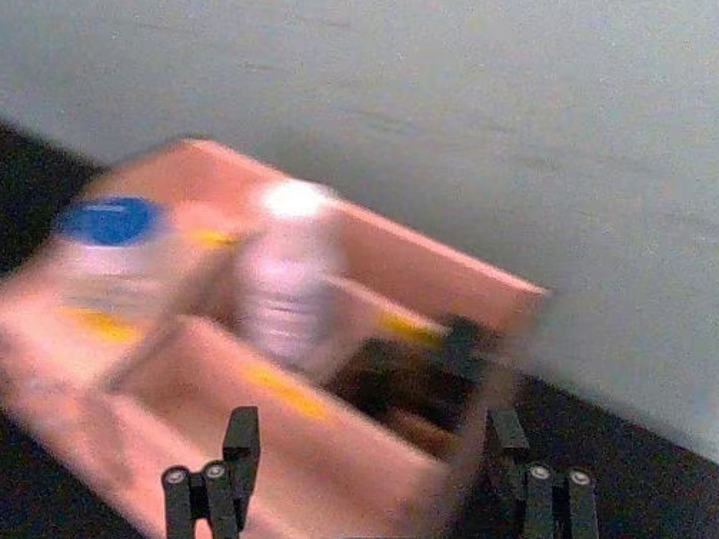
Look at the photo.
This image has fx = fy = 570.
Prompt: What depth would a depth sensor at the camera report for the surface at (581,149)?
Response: 35.3 cm

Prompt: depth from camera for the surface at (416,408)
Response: 27.3 cm

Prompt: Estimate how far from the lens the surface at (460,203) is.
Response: 41.9 cm

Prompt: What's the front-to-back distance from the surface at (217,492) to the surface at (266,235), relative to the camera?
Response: 13.5 cm

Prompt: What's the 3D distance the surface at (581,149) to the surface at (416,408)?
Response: 19.7 cm

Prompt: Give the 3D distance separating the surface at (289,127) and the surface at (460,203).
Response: 15.8 cm

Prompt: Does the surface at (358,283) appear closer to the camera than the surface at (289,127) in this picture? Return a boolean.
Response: true

